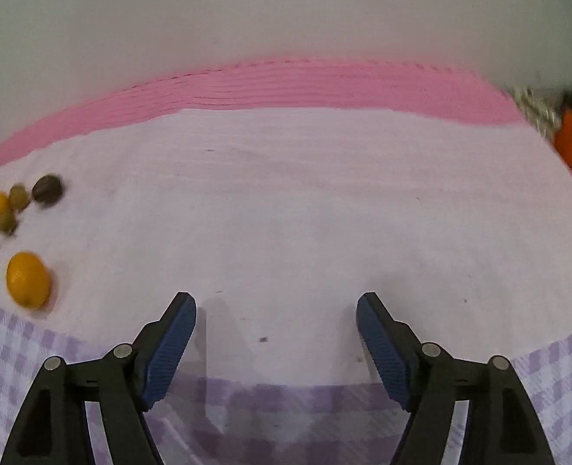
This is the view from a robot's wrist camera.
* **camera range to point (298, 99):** 260 mm.
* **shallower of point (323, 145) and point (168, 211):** Point (168, 211).
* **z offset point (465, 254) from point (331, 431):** 48 mm.
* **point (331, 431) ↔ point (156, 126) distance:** 297 mm.
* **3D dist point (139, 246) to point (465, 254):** 201 mm.
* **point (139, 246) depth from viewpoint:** 149 mm.
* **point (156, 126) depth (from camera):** 246 mm.
